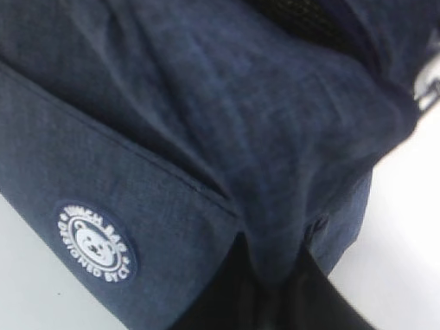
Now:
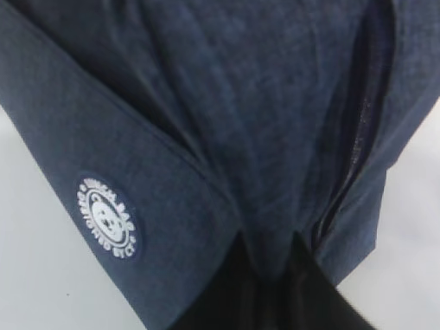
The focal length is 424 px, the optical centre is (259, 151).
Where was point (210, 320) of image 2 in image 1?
on the gripper
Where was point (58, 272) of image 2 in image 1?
[50, 285]
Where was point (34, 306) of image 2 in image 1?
[25, 319]
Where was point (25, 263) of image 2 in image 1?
[17, 276]
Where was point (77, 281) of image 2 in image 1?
[69, 294]
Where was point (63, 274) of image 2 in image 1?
[55, 287]
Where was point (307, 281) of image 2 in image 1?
on the gripper
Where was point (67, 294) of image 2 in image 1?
[59, 308]
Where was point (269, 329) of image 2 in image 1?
on the gripper
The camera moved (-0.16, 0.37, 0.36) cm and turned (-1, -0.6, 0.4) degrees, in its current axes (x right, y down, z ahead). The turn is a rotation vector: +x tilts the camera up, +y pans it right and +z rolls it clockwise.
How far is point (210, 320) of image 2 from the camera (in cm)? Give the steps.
In image 1: it moves with the camera, so can't triangulate
Depth: about 7.6 cm
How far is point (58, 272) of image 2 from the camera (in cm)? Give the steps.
In image 1: (50, 285)
Lens distortion: small
Corrected for the turn = (50, 285) rotated by (1, 0.6, -0.4) degrees = (57, 278)
Parallax in y = 278 - 272 = 6 px, too small to triangulate
Depth: about 22.7 cm
